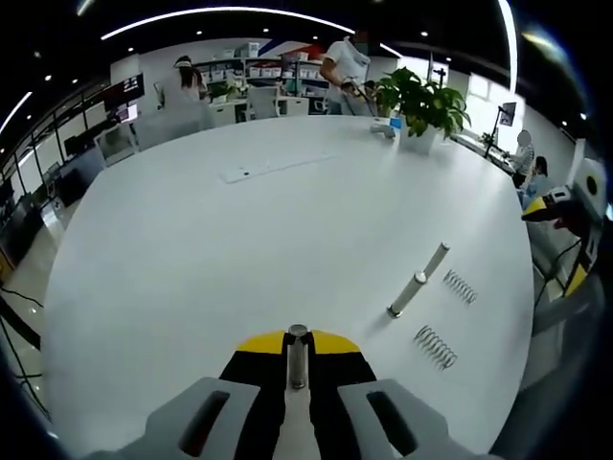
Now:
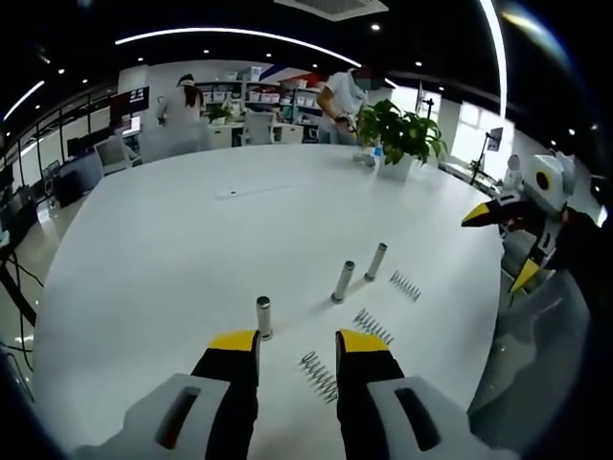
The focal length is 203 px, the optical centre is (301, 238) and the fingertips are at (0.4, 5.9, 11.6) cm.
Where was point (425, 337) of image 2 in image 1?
[481, 347]
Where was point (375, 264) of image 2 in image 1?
[432, 267]
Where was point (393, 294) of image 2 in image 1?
[446, 298]
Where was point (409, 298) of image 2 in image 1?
[463, 301]
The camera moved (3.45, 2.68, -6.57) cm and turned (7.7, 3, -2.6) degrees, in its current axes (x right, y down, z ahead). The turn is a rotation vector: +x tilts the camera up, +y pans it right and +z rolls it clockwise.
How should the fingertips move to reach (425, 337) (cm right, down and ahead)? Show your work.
Match in image 1: (481, 347)
Lens distortion: too large to triangulate
Estimated depth ≈ 19.3 cm
Right of the camera ≈ 15.3 cm
Down from the camera ≈ 12.1 cm
From the fingertips = (right, down, depth) − fingertips = (15.3, 12.1, 19.3) − (0.4, 5.9, 11.6) = (14.9, 6.2, 7.7) cm
Between the fingers? no
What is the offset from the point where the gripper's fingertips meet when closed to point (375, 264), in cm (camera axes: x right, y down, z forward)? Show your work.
Match in image 1: (432, 267)
Lens distortion: too large to triangulate
Estimated depth ≈ 25.6 cm
Right of the camera ≈ 9.9 cm
Down from the camera ≈ 3.5 cm
From the fingertips = (right, down, depth) − fingertips = (9.9, 3.5, 25.6) − (0.4, 5.9, 11.6) = (9.5, -2.4, 14.0) cm
Between the fingers? no
